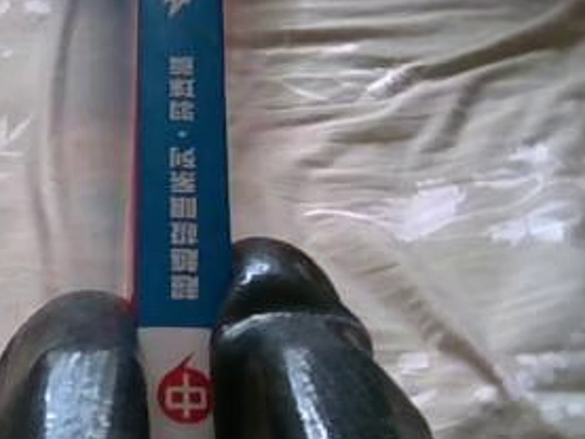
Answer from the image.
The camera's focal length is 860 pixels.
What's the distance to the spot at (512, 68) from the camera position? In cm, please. approximately 69.9 cm
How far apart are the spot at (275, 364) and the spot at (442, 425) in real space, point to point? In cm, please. approximately 39.7 cm
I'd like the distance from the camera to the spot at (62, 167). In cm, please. approximately 66.0 cm
